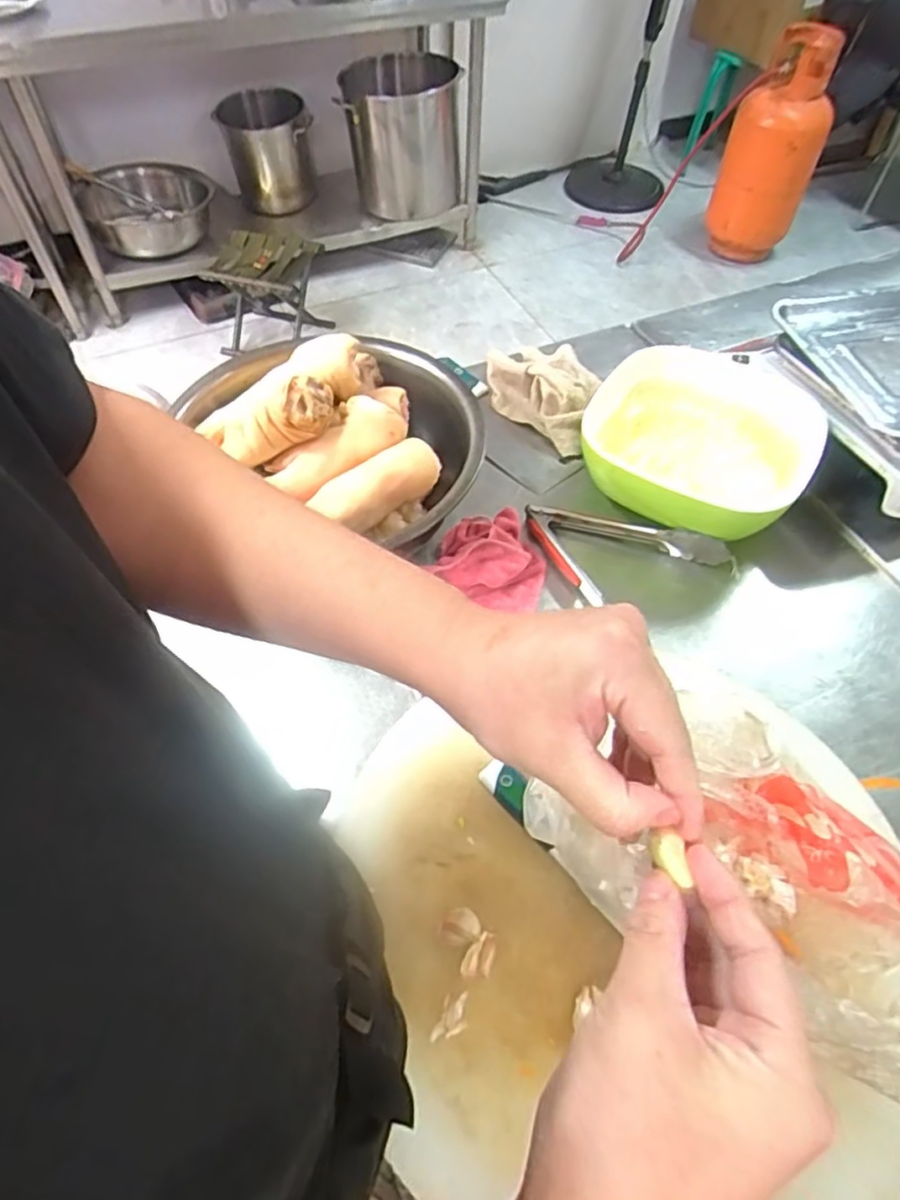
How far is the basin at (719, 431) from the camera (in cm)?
80.6
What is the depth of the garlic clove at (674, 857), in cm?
27.4
